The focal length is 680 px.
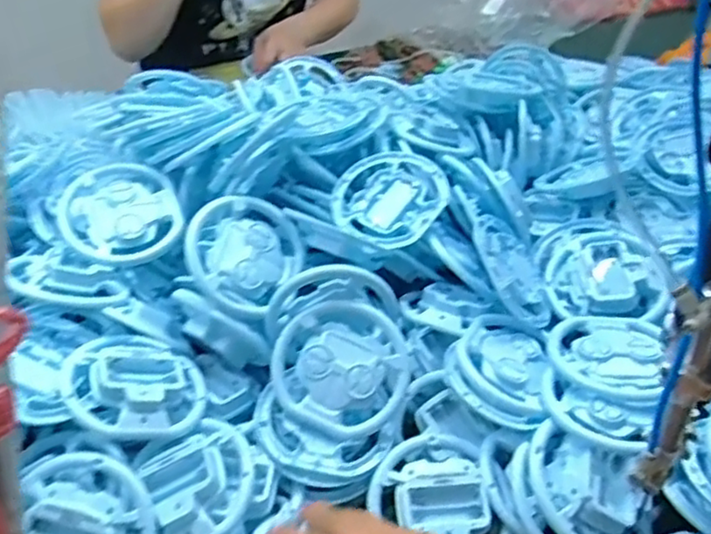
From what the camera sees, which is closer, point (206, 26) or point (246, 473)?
point (246, 473)

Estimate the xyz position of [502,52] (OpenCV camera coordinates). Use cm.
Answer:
(17.7, -25.8, 82.3)

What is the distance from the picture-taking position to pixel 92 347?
52.1cm

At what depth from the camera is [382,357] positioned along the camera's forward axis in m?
0.527

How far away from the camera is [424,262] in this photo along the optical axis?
2.105ft

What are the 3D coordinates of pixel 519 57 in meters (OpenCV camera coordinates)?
(0.193, -0.246, 0.800)

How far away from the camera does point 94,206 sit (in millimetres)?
590

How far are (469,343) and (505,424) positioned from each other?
0.071m

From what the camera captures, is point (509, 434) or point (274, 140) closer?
point (509, 434)

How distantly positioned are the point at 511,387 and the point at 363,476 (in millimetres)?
132

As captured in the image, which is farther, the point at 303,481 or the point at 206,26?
the point at 206,26

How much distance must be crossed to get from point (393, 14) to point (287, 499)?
41.12 inches

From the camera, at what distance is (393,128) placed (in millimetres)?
683

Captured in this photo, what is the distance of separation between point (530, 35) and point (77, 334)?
1.002 meters

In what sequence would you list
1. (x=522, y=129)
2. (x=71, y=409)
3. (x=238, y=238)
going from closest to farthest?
(x=71, y=409) < (x=238, y=238) < (x=522, y=129)

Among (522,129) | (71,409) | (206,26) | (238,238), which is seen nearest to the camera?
(71,409)

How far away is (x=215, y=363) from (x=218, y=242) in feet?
0.336

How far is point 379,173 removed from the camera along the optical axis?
25.58 inches

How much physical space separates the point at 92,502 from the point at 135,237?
0.226 meters

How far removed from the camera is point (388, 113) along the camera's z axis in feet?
2.237

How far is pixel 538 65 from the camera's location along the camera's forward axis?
786mm

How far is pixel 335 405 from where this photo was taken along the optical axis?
0.519 metres

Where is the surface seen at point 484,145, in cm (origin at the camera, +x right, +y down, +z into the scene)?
(13.7, -12.9, 72.4)
